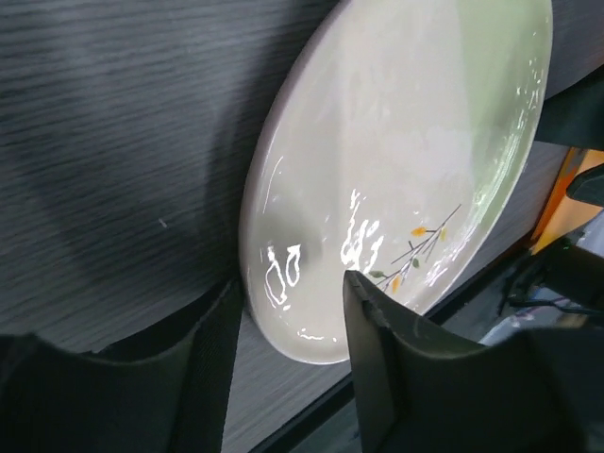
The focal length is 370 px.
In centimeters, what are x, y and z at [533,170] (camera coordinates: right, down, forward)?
(19.4, -4.9, 30.8)

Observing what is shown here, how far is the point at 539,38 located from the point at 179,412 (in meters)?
0.24

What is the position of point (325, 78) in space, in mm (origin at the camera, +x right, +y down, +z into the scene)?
(8, -51, 126)

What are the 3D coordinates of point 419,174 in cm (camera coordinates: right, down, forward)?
(5.9, -2.8, 18.9)

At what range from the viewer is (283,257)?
6.02 inches

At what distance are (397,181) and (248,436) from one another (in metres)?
0.17

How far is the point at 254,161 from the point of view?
125mm

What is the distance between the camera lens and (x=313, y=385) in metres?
0.24

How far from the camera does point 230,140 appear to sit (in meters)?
0.12

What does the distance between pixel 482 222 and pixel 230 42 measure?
215 millimetres

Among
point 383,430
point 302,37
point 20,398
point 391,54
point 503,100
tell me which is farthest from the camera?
point 503,100

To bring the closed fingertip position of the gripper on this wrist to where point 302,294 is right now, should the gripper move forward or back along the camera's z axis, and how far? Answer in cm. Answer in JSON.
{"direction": "forward", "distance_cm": 2.2}

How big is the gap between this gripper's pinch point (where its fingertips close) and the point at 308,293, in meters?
0.03

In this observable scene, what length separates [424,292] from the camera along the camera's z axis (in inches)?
9.78

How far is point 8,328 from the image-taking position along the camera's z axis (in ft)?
0.34

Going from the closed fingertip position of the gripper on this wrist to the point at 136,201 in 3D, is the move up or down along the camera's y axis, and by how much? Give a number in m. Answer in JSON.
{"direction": "up", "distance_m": 0.026}

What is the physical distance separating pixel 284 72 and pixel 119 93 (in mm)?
52

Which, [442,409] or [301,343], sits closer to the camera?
[442,409]

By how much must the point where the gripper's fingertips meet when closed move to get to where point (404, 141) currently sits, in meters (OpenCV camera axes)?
(0.050, -0.058, 0.019)

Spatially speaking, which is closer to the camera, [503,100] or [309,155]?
[309,155]

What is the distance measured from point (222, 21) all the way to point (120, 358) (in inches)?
3.47

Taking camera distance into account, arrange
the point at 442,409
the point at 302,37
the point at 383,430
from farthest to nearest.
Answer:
the point at 302,37
the point at 383,430
the point at 442,409

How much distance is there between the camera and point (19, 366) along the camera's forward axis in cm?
3.3

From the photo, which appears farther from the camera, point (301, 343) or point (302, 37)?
point (301, 343)

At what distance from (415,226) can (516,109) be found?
0.319 ft

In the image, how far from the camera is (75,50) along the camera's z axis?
0.08m

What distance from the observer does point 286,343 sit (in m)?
0.18
